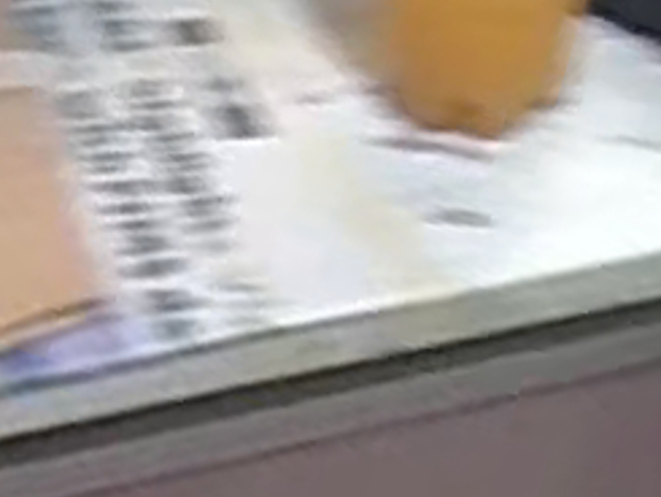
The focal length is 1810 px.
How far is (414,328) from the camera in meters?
0.44

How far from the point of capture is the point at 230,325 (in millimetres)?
420

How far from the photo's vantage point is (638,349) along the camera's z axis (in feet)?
1.58

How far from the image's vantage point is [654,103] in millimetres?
494

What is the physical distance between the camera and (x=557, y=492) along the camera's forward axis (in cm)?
52.0

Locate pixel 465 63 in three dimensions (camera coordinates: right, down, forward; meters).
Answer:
(0.035, -0.048, 0.468)

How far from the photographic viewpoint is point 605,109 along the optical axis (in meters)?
0.49

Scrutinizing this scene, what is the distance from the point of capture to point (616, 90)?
49.7 cm

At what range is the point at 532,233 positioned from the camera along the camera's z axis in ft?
1.48

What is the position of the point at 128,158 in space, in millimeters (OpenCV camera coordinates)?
(-50, -22, 464)

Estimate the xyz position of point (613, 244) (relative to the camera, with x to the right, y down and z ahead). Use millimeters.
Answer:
(71, -1, 453)

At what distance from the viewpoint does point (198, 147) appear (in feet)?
1.54
